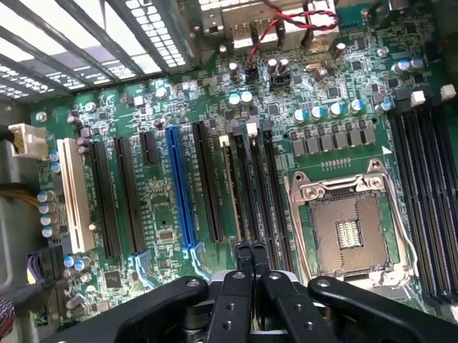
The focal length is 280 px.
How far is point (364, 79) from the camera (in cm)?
20.8
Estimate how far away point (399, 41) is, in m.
0.208
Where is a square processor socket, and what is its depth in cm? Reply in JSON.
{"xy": [347, 223], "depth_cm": 20.5}
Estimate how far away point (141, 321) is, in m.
0.082
